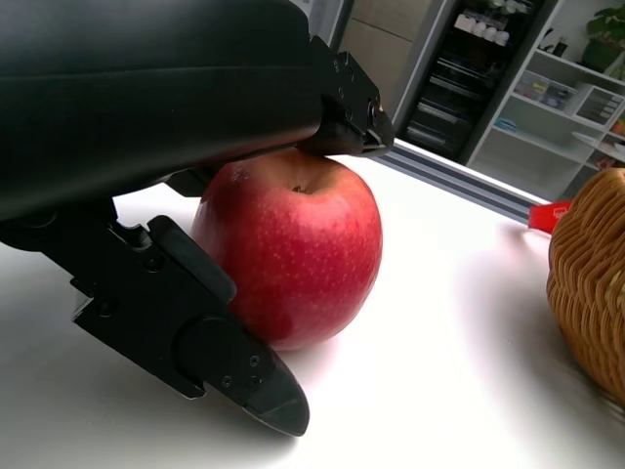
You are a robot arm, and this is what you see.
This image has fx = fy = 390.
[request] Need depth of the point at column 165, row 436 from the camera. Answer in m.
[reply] ~0.12 meters.
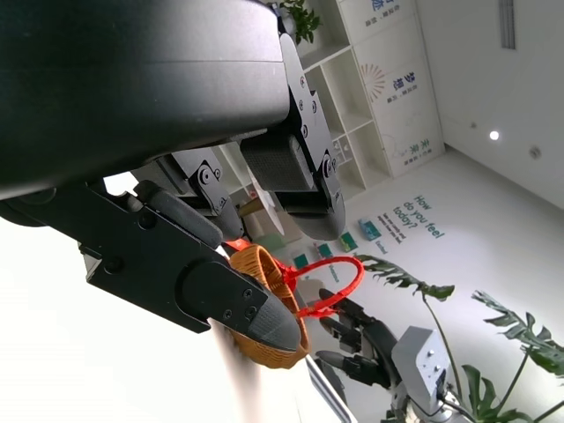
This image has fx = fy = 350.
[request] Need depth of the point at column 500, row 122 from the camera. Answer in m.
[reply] ~2.99 meters.
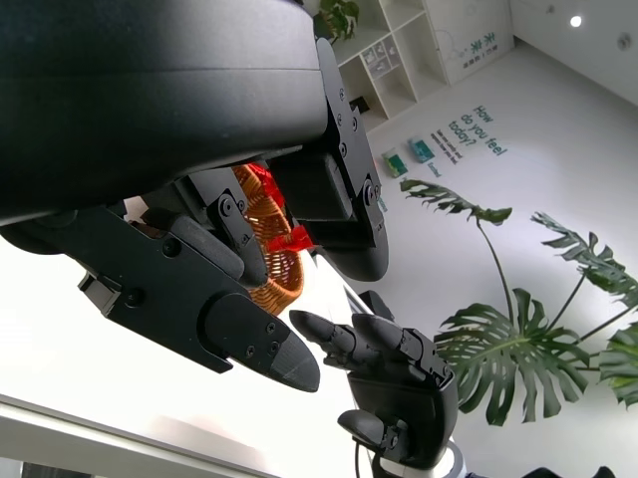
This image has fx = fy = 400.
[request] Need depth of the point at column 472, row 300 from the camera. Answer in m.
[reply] ~2.72 meters.
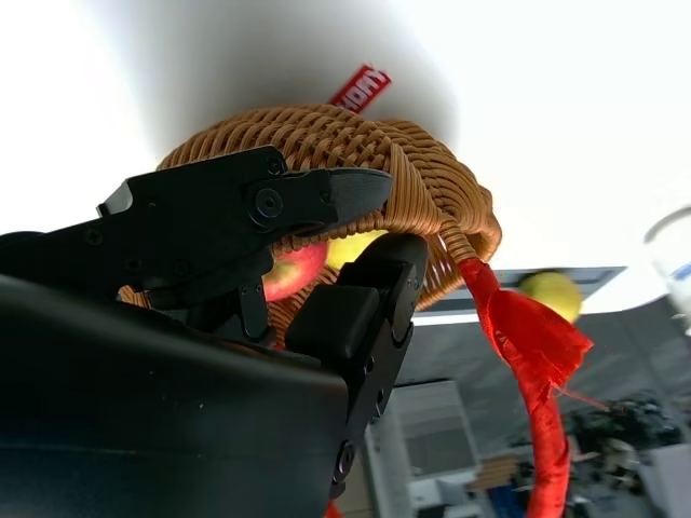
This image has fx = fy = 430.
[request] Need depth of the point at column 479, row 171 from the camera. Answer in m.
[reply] ~0.33 meters.
